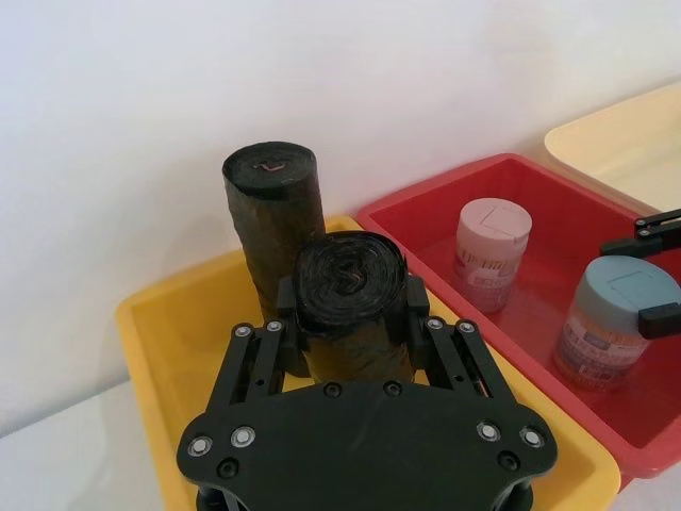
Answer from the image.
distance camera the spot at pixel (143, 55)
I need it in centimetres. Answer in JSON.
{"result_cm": 20.6}
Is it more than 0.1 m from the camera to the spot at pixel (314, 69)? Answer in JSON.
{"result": true}
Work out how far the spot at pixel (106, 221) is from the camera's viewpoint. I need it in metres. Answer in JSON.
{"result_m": 0.245}
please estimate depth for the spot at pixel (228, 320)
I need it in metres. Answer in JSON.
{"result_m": 0.314}
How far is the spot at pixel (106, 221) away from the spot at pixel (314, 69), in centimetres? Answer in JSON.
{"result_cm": 15.6}
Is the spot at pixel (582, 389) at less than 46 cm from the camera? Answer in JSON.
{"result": true}
